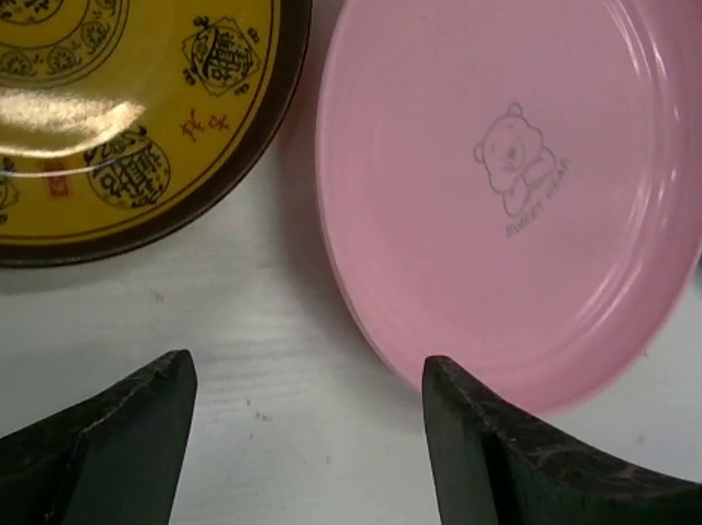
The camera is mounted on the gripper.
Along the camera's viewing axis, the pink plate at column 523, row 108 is 23 centimetres out.
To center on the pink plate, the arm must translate right.
